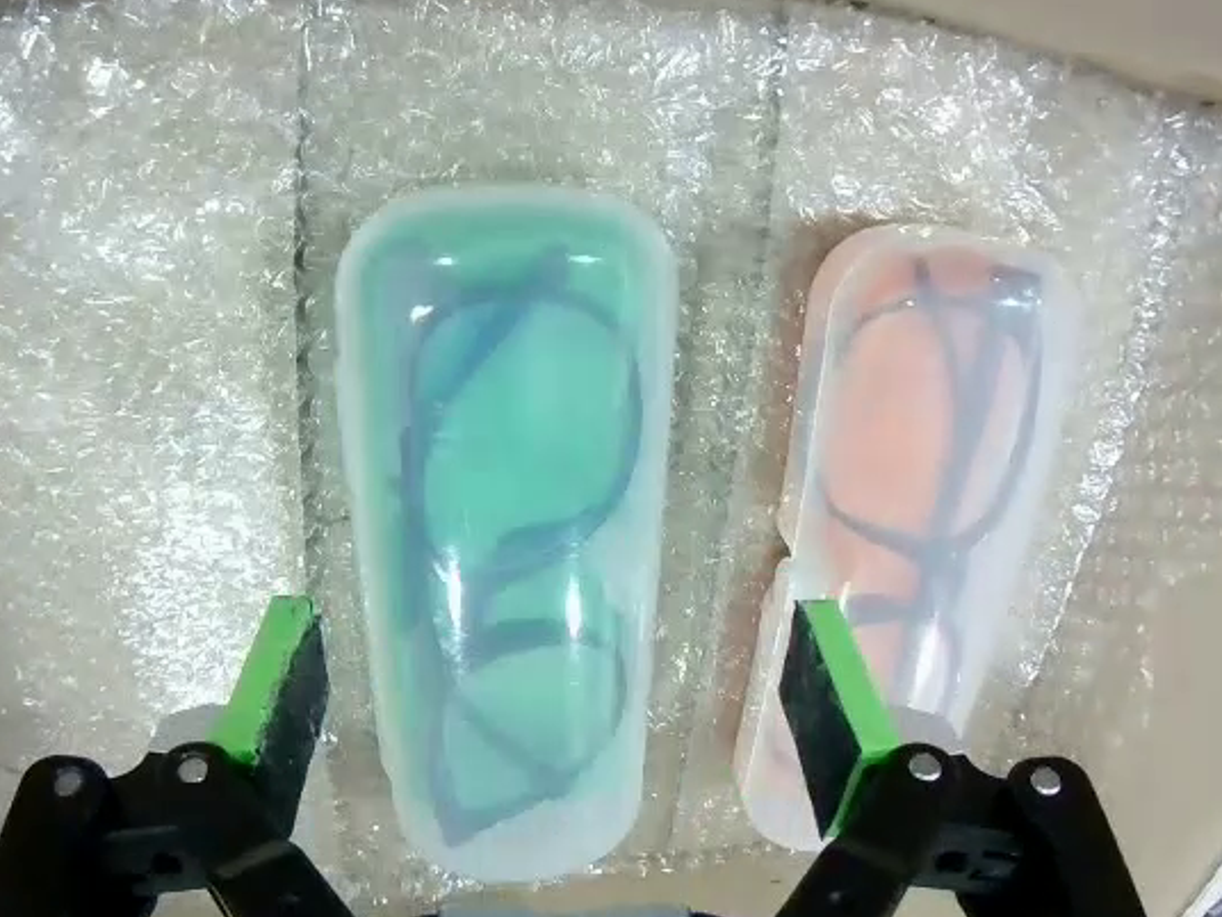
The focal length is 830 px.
**how far apart the bubble wrap at (92, 375) and the mint-green case at (502, 516)
I need it in m. Roughly is fine. Number only.**
0.09

**Before I do anything, I need to know how wide the mint-green case at (502, 516) is. I need it in m. Roughly is fine. Number only.**
0.07

**Camera distance of the mint-green case at (502, 516)? I need it in m. Roughly is fine. Number only.**
0.16

